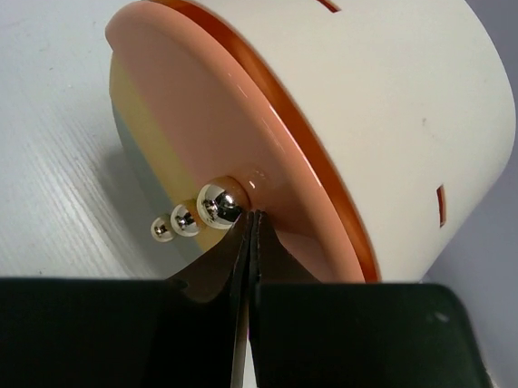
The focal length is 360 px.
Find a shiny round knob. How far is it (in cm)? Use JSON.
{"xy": [223, 199], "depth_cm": 15.2}
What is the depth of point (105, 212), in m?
0.32
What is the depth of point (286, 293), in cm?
3.3
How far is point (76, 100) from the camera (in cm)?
33.6
